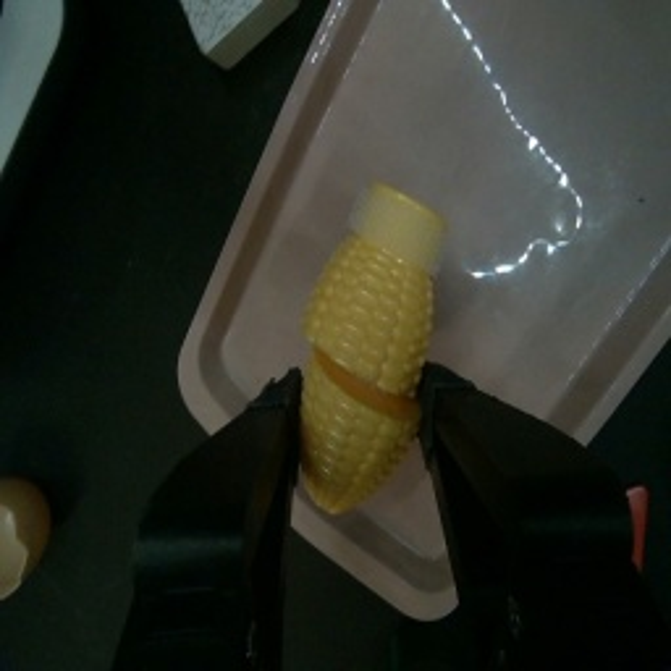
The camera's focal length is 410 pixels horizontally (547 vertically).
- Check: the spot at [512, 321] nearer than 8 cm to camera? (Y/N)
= N
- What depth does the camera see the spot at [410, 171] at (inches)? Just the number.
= 6.1
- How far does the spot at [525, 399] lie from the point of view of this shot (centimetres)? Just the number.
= 16.5
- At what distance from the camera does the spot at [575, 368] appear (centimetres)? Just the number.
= 16.1
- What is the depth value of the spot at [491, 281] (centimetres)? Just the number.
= 15.9
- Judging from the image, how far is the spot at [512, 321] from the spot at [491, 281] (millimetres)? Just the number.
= 14
